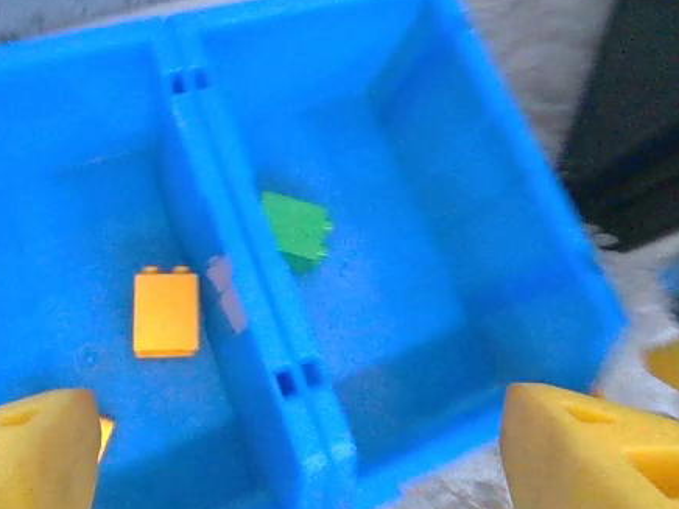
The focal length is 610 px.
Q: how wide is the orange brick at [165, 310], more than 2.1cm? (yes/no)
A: Yes.
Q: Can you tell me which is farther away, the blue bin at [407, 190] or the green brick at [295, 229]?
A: The blue bin.
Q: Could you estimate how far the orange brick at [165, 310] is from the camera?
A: About 31cm.
